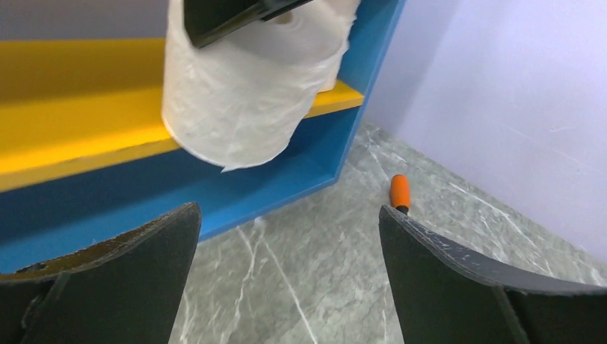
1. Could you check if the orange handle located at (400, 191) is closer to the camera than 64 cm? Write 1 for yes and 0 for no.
1
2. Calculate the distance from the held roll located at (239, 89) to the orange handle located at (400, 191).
33.8 cm
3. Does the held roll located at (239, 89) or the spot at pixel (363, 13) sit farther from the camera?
The spot at pixel (363, 13)
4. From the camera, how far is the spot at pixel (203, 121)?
21.5 cm
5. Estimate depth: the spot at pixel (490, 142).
54.6 cm
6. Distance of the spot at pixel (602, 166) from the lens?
45.7 cm
